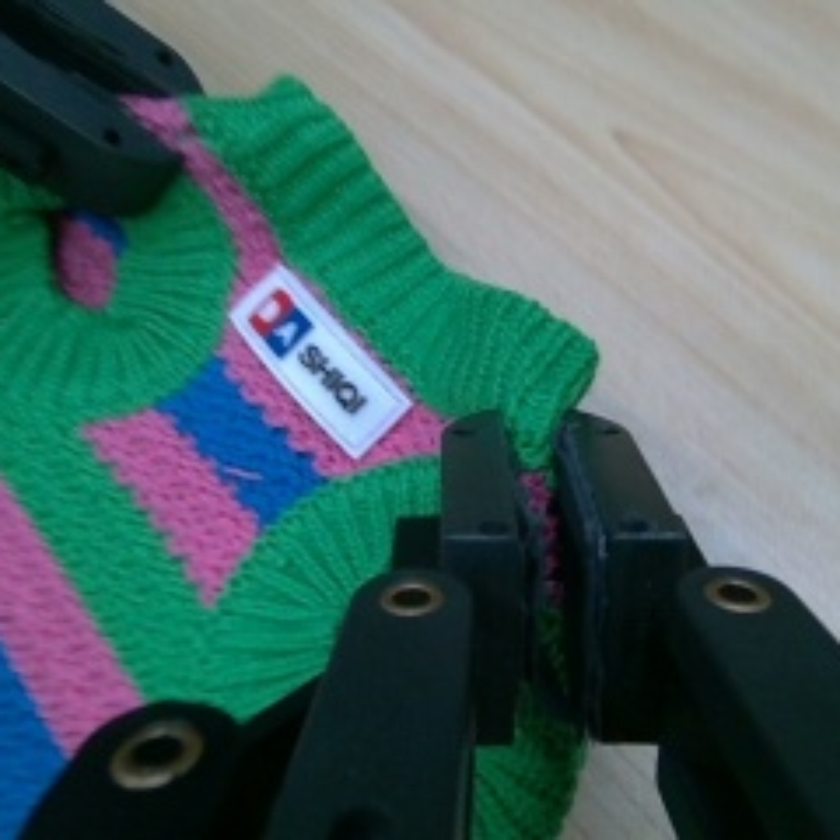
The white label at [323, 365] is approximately 14mm in width.
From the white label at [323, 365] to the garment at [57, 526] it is 48mm.
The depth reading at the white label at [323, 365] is 127mm.
